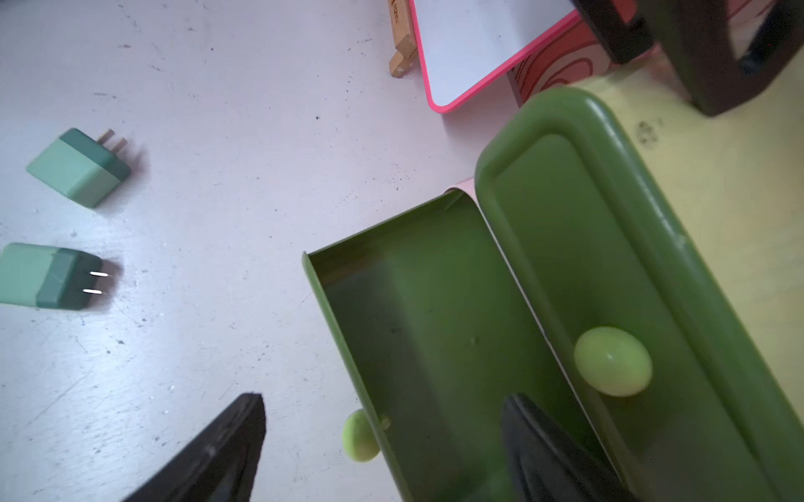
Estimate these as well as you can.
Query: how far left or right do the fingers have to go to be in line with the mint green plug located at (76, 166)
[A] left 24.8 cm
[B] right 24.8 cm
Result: A
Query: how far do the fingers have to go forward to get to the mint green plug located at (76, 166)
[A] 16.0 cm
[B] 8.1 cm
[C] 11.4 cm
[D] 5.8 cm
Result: A
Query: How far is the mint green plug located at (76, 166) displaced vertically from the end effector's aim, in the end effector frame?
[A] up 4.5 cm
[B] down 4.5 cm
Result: A
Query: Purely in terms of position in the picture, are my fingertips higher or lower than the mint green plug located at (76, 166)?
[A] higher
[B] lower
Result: B
